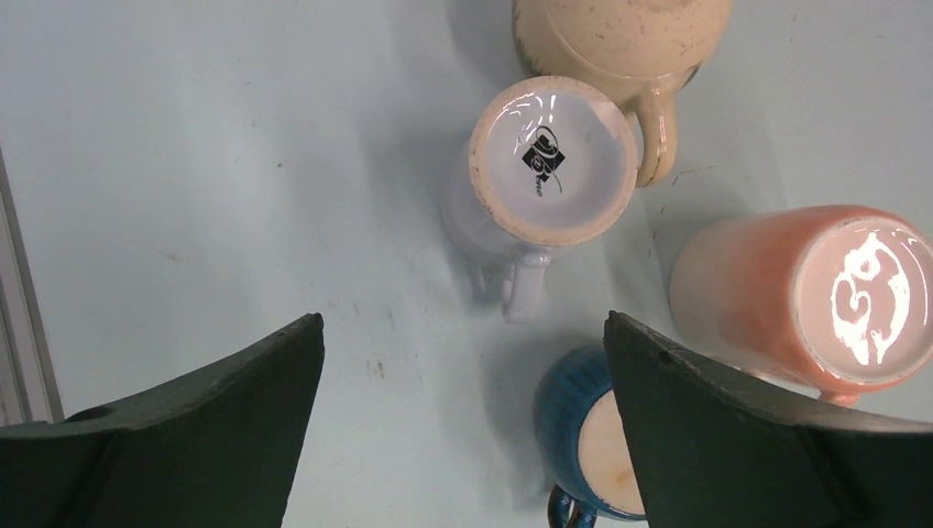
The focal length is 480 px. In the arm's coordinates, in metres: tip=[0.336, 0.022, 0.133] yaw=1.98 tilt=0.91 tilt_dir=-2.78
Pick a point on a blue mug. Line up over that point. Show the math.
Blue mug: pixel (574, 385)
Spot straight below the gripper: (456, 305)
Error right in the picture ≈ 0.055 m
Error up in the picture ≈ -0.036 m
Picture right, in the arm's axes = (cos(yaw), sin(yaw)) = (cos(1.98), sin(1.98)) = (-0.398, 0.917)
Picture up, in the arm's axes = (-sin(yaw), cos(yaw)) = (-0.917, -0.398)
Move = error right * picture right + error up * picture up = 0.055 * (-0.398, 0.917) + (-0.036) * (-0.917, -0.398) = (0.011, 0.065) m
New position = tip + move = (0.336, 0.022) + (0.011, 0.065) = (0.347, 0.087) m
Length of the move = sqrt(0.011^2 + 0.065^2) = 0.066 m
Lined up already (within 0.02 m)? 0.066 >= 0.02, so no
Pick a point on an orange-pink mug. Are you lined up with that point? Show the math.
Orange-pink mug: pixel (801, 301)
Spot straight below the gripper: (456, 305)
Error right in the picture ≈ 0.142 m
Error up in the picture ≈ 0.005 m
Picture right, in the arm's axes = (cos(yaw), sin(yaw)) = (cos(1.98), sin(1.98)) = (-0.398, 0.917)
Picture up, in the arm's axes = (-sin(yaw), cos(yaw)) = (-0.917, -0.398)
Move = error right * picture right + error up * picture up = 0.142 * (-0.398, 0.917) + 0.005 * (-0.917, -0.398) = (-0.061, 0.128) m
New position = tip + move = (0.336, 0.022) + (-0.061, 0.128) = (0.275, 0.150) m
Length of the move = sqrt((-0.061)^2 + 0.128^2) = 0.142 m
Lined up (within 0.02 m)? 0.142 >= 0.02, so no
